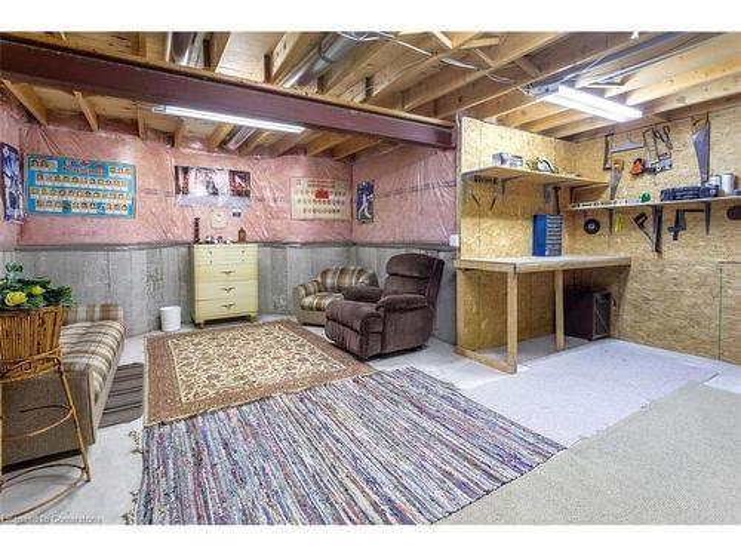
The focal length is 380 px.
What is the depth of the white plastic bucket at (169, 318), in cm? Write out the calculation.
Opposite edges: (170, 305), (170, 331)
Real size: about 33.8 cm
Size in the image = 331 - 305 = 26 px
Distance from the camera = focal length * real size / size in the image = 380 * 33.8 / 26 = 494.0 cm
